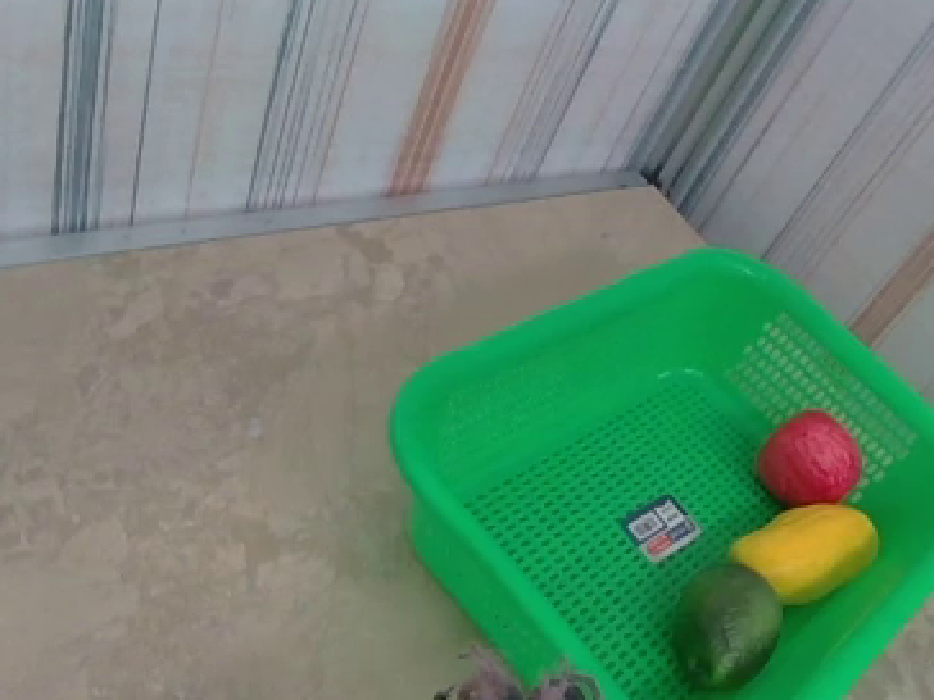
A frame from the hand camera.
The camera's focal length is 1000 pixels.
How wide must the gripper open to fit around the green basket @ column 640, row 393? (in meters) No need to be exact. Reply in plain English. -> The real width of the green basket @ column 640, row 393 is roughly 0.27 m.
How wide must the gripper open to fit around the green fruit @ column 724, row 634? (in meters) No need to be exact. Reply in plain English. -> The real width of the green fruit @ column 724, row 634 is roughly 0.06 m.
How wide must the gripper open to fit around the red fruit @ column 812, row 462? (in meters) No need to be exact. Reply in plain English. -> The real width of the red fruit @ column 812, row 462 is roughly 0.07 m.
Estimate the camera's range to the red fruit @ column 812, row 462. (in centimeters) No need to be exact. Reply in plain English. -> Looking through the camera, the red fruit @ column 812, row 462 is about 67 cm away.
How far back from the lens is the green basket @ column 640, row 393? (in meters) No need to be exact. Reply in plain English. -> The camera is separated from the green basket @ column 640, row 393 by 0.72 m.
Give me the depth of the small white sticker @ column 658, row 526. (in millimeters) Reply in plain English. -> In camera coordinates, the small white sticker @ column 658, row 526 has a depth of 652 mm.
